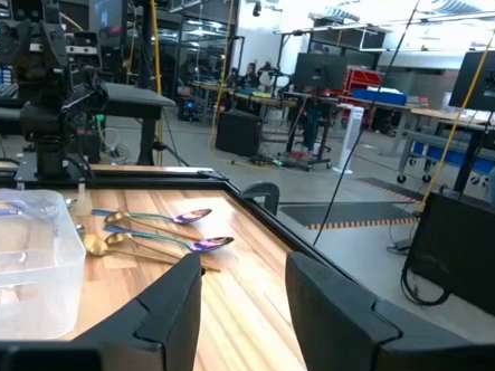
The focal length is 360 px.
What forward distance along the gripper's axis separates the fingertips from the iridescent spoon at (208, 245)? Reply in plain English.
Only counting the approach direction, the iridescent spoon at (208, 245) is forward of the fingertip plane by 387 millimetres.
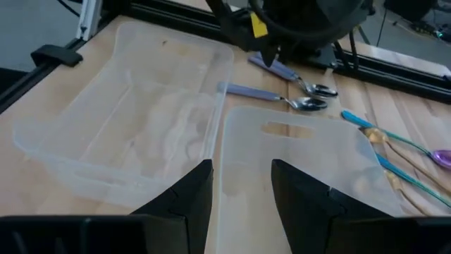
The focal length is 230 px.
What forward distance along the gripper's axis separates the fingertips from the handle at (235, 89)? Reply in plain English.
Only counting the approach direction, the handle at (235, 89) is forward of the fingertip plane by 270 millimetres.
